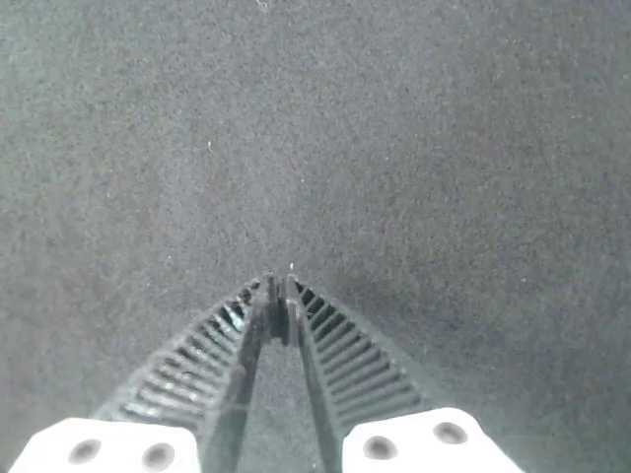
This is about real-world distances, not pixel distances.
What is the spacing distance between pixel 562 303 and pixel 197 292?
4.37 inches

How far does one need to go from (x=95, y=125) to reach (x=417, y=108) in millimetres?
107

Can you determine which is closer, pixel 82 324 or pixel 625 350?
pixel 625 350

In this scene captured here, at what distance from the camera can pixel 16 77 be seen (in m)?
0.16

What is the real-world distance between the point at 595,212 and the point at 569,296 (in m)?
0.03

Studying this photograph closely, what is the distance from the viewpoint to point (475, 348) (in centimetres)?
13.3

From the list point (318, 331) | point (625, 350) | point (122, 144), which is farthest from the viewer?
point (122, 144)

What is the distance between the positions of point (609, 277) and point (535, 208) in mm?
28

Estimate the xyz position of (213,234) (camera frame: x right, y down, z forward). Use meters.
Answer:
(-0.032, 0.002, 0.146)

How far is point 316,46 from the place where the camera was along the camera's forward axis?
5.63 inches

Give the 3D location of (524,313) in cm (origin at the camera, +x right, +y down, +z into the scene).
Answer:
(6.3, 2.5, 13.2)

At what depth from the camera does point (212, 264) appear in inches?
5.76

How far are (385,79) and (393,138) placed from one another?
0.02 meters

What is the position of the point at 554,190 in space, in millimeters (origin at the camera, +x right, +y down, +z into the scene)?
(72, -11, 132)

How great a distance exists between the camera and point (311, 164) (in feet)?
0.47

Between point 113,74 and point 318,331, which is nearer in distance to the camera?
point 318,331

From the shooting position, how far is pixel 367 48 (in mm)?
141

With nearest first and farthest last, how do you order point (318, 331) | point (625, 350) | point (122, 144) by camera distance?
point (318, 331) → point (625, 350) → point (122, 144)

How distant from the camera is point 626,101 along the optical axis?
0.424 ft

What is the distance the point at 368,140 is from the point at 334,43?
0.108 ft

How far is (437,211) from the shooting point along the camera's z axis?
0.14m

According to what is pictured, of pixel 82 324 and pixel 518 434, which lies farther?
pixel 82 324

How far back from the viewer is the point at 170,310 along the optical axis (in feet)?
0.49
